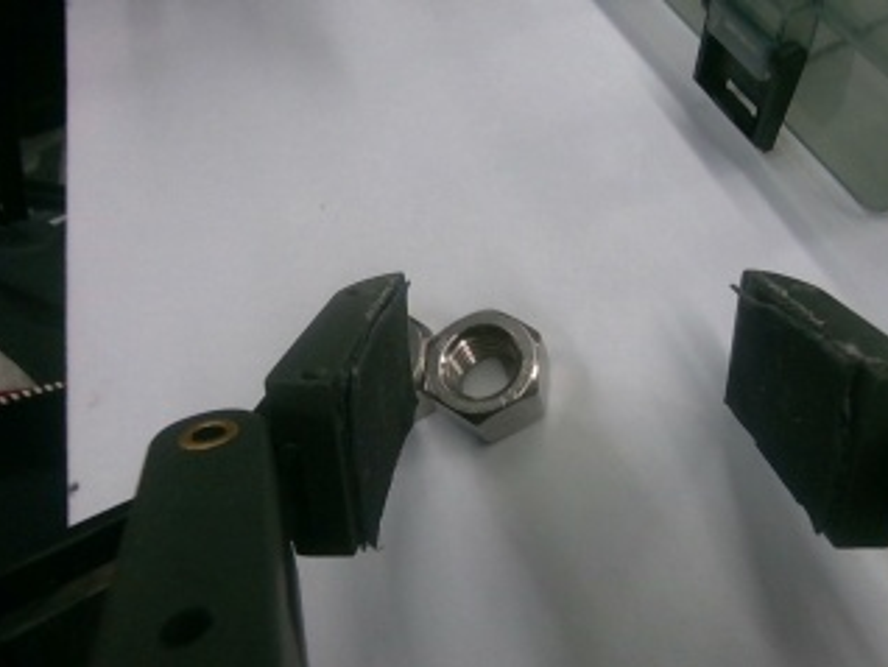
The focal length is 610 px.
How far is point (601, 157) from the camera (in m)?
0.142
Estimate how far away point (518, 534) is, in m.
0.105
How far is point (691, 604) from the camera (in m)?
0.095
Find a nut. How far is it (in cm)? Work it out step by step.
Pixel: (487, 336)
Edges: (485, 311), (485, 439)
Apparent span = 439 − 311 = 128 px
Actual span ≈ 2.3 cm
Depth = focal length × actual span ÷ apparent span = 610 × 2.3 ÷ 128 = 11.0 cm
